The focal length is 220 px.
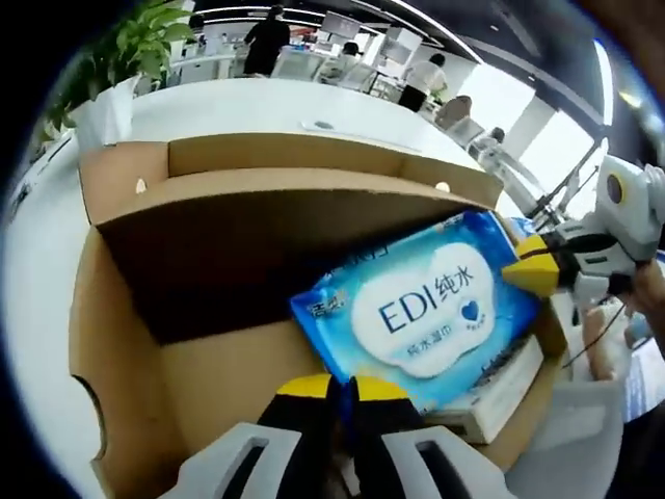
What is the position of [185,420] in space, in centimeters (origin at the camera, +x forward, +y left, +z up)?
(8.7, 10.0, -9.4)

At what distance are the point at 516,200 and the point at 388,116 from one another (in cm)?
185.0

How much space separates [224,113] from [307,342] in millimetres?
456

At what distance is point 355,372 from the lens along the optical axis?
0.11 m

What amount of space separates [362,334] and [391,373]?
1.14 inches

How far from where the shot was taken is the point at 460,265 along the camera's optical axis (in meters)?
0.14

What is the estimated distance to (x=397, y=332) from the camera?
12.2 centimetres

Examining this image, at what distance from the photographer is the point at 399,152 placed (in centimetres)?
27.2

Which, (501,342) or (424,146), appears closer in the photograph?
(501,342)

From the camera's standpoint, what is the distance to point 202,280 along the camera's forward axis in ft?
0.38

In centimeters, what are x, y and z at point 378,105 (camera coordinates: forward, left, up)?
(68.0, -13.8, 66.1)

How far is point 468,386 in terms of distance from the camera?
4.27 inches

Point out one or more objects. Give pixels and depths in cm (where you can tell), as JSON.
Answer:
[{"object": "open cardboard shoe box", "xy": [114, 343]}, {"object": "white carton", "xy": [494, 385], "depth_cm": 9.1}]

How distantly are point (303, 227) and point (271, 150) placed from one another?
15.0 centimetres

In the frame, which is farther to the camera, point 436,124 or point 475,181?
point 436,124

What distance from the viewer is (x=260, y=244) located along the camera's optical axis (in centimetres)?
11.6

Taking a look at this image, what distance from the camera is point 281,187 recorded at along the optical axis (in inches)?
3.74

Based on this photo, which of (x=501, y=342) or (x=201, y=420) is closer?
(x=201, y=420)
